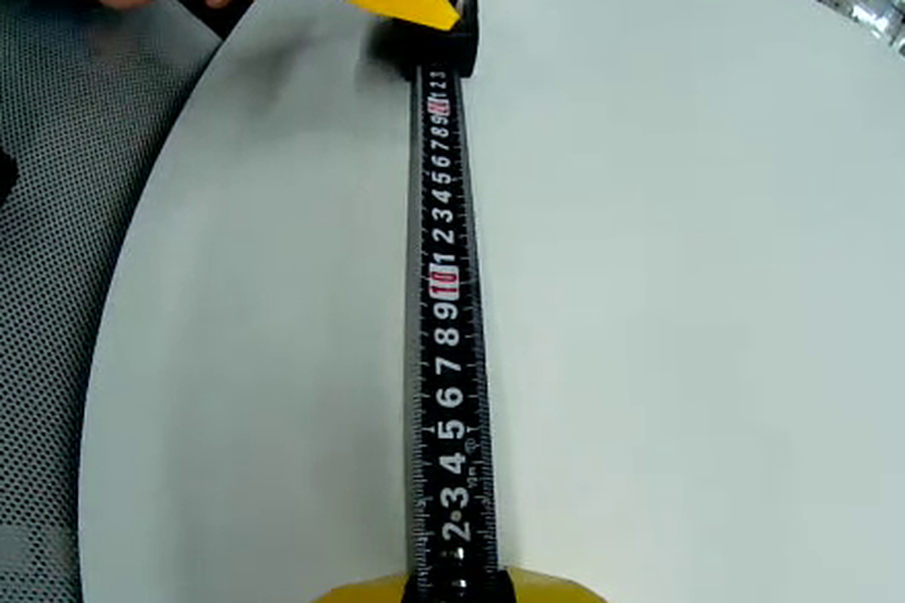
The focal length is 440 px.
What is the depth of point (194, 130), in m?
0.205
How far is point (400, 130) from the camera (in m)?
0.186
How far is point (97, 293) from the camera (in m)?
0.192
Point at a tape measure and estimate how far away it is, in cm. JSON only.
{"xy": [455, 542], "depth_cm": 11.5}
